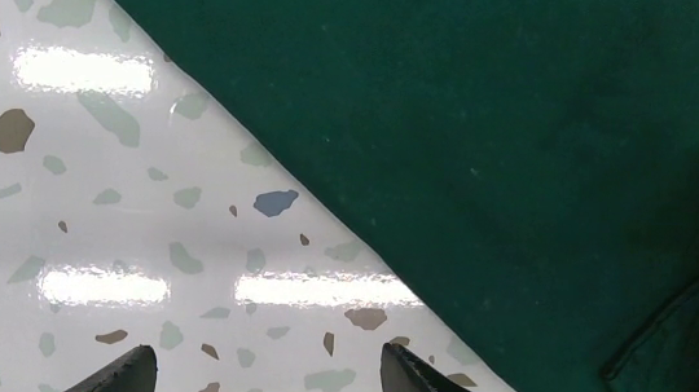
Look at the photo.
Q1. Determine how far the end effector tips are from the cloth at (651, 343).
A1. 22.9 centimetres

